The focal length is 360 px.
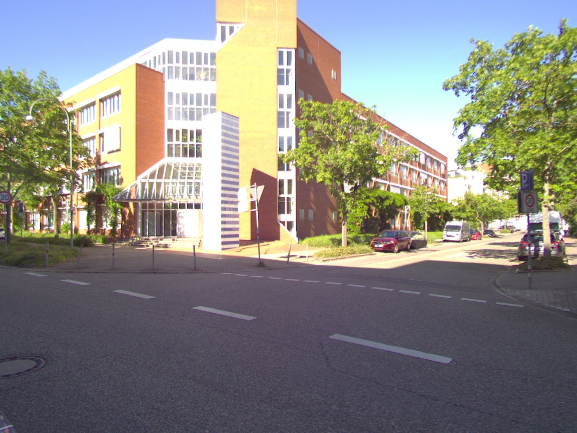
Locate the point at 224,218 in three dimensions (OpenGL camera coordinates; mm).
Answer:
(-4007, -116, -22377)

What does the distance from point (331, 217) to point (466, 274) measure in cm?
2330

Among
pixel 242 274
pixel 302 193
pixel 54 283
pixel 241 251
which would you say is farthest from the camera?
pixel 302 193

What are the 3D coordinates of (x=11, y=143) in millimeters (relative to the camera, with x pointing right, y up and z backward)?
(-18327, 4704, -22865)

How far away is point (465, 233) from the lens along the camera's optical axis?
44588 millimetres

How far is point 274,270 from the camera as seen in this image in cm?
1459

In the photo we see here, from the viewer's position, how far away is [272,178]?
28355 millimetres

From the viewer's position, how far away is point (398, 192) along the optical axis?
52.4 metres

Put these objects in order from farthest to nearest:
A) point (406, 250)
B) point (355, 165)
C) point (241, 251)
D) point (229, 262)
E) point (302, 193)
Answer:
point (302, 193) → point (406, 250) → point (241, 251) → point (355, 165) → point (229, 262)

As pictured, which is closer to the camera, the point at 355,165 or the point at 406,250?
the point at 355,165

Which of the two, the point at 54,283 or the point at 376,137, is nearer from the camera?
the point at 54,283

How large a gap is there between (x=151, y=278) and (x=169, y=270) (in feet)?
7.22

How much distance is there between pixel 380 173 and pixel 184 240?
17034mm

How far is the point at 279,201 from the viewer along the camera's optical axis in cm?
3140

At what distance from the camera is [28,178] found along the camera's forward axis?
64.1 ft

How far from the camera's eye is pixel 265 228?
2815 centimetres

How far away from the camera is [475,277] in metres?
12.7

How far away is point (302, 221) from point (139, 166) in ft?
49.0

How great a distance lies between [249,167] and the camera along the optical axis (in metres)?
28.1

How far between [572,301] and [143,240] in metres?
27.1

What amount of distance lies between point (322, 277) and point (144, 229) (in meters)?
22.8

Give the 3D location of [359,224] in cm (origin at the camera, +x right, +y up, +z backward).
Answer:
(713, -77, -3728)

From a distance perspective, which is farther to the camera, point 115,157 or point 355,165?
point 115,157
